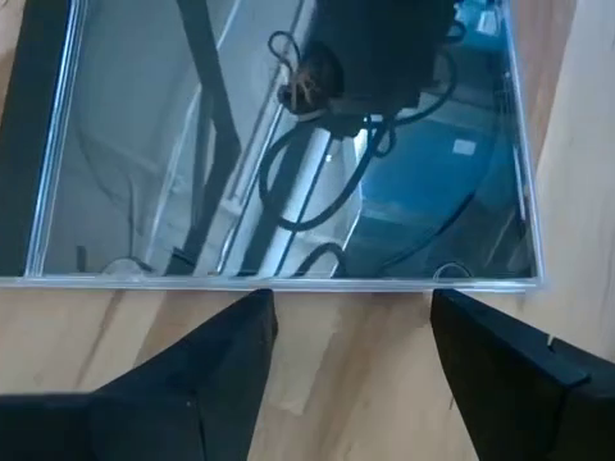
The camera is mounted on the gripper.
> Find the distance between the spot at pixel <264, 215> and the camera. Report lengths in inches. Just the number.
4.2
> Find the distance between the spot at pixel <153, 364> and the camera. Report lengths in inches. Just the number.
2.6
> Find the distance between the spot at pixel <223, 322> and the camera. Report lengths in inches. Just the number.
3.3
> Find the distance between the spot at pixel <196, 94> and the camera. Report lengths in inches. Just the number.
4.5
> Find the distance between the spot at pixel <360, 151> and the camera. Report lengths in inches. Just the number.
4.4
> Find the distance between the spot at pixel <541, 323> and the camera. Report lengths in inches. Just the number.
4.2
